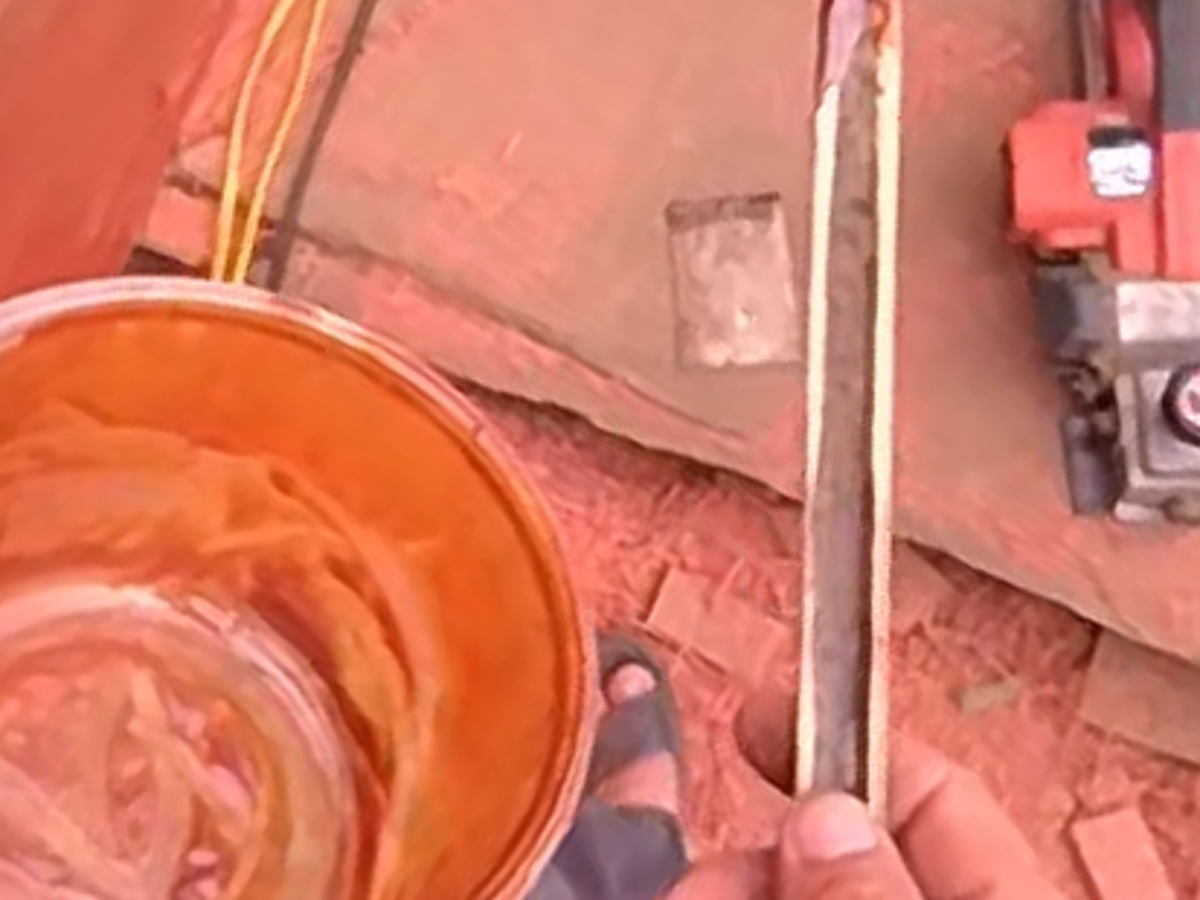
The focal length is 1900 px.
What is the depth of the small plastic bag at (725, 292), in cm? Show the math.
Endpoints: (734, 195), (733, 369)
True span ≈ 11.4 cm
Span in pixels = √((734 - 733)² + (369 - 195)²) = 174 px
Distance = focal length × true span / span in pixels = 1900 × 11.4 / 174 = 124.5 cm
